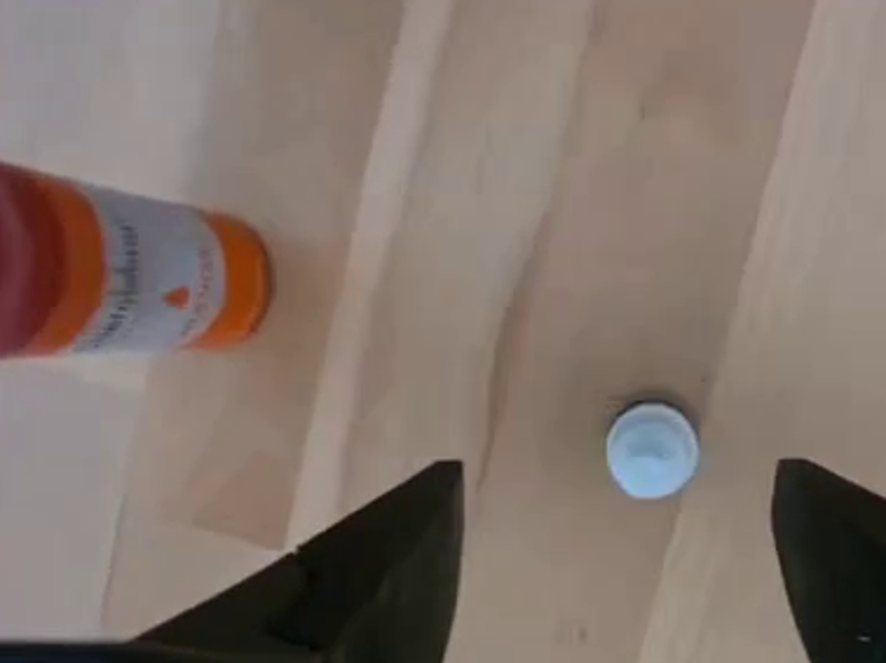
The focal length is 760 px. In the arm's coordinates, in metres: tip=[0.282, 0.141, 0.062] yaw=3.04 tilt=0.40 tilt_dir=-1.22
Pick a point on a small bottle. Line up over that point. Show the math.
Small bottle: pixel (655, 448)
Going straight down, the gripper lands at: (649, 453)
Gap right in the image ≈ 0.001 m
Gap up in the image ≈ 0.001 m
Image right, in the arm's axes = (cos(yaw), sin(yaw)) = (cos(3.04), sin(3.04)) = (-0.995, 0.101)
Image up, in the arm's axes = (-sin(yaw), cos(yaw)) = (-0.101, -0.995)
Move = gap right * image right + gap up * image up = 0.001 * (-0.995, 0.101) + 0.001 * (-0.101, -0.995) = (-0.001, -0.001) m
Goal = tip + move = (0.282, 0.141) + (-0.001, -0.001) = (0.281, 0.140) m
Length of the move = sqrt((-0.001)^2 + (-0.001)^2) = 0.001 m
Lined up before moving (within 0.02 m)? 0.001 < 0.02, so yes
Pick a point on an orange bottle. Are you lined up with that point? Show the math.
Orange bottle: pixel (59, 272)
Going straight down, the gripper lands at: (649, 453)
Gap right in the image ≈ -0.103 m
Gap up in the image ≈ 0.035 m
Image right, in the arm's axes = (cos(yaw), sin(yaw)) = (cos(3.04), sin(3.04)) = (-0.995, 0.101)
Image up, in the arm's axes = (-sin(yaw), cos(yaw)) = (-0.101, -0.995)
Move = gap right * image right + gap up * image up = -0.103 * (-0.995, 0.101) + 0.035 * (-0.101, -0.995) = (0.099, -0.045) m
Goal = tip + move = (0.282, 0.141) + (0.099, -0.045) = (0.381, 0.096) m
Length of the move = sqrt(0.099^2 + (-0.045)^2) = 0.109 m
Lined up (within 0.02 m)? 0.109 >= 0.02, so no
